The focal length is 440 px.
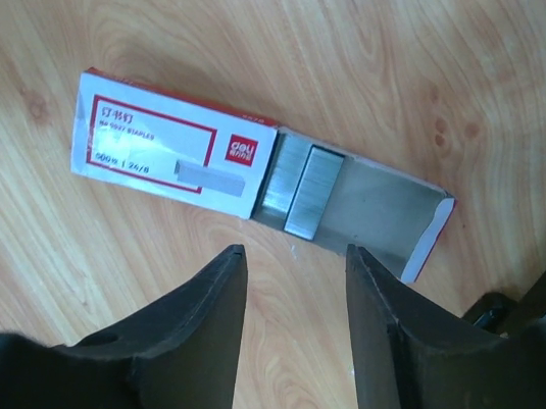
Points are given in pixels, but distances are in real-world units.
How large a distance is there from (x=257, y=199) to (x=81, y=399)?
0.129 meters

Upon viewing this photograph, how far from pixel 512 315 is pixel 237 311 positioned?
0.352 feet

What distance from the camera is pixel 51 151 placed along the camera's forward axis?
0.199 m

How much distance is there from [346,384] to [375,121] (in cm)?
12.7

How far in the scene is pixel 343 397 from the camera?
8.39 inches

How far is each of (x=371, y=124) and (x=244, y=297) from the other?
0.253ft

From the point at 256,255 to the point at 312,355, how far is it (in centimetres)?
5.7

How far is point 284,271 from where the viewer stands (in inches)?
7.63

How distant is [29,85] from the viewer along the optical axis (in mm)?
189

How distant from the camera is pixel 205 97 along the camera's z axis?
0.564 ft

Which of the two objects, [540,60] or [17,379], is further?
[540,60]

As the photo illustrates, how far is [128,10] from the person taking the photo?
16.6cm

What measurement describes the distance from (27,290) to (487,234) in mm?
227

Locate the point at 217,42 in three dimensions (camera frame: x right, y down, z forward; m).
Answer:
(-0.020, -0.060, 0.162)

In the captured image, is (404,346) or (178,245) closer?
(404,346)

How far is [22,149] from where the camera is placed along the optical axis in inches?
7.99

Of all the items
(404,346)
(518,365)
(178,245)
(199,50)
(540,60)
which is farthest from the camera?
(178,245)

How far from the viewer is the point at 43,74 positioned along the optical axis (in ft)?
0.609

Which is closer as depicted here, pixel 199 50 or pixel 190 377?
pixel 190 377

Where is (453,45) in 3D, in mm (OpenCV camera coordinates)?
(61, -53, 143)

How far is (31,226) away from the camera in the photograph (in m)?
0.220

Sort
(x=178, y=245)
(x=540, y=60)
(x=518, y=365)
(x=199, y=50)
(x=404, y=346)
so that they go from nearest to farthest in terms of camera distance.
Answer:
(x=518, y=365) < (x=404, y=346) < (x=540, y=60) < (x=199, y=50) < (x=178, y=245)

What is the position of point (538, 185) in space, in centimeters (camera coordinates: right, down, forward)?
(9.6, -0.7, 15.3)
